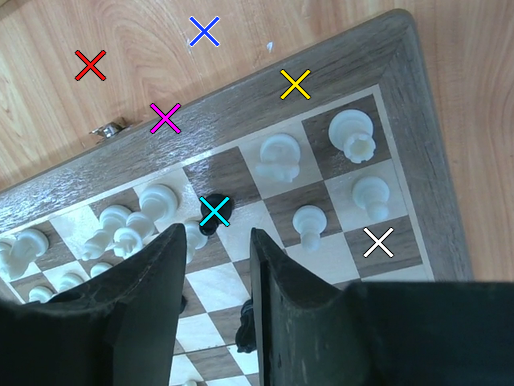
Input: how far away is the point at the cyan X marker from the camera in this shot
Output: 166 millimeters
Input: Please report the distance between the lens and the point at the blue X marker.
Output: 162 millimeters
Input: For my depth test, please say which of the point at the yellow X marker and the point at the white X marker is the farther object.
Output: The point at the white X marker
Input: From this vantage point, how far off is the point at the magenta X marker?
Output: 158 millimeters
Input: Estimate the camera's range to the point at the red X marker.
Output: 174 millimeters
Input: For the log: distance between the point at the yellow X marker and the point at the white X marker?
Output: 87 millimeters
